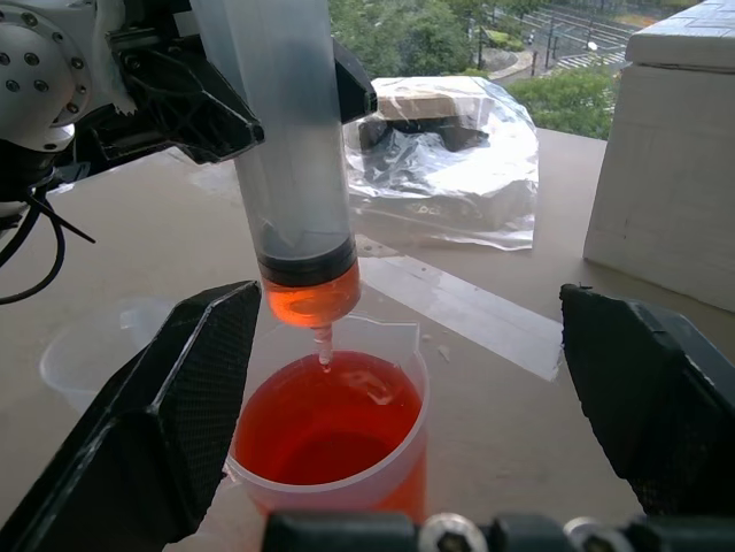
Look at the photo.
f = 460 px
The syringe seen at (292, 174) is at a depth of 14.9 centimetres.
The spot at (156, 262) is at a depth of 42.4 centimetres.
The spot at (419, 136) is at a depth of 53.8 centimetres.
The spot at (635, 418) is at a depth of 7.2 centimetres.
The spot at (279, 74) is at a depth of 13.2 centimetres.
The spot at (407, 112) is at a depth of 55.0 centimetres.
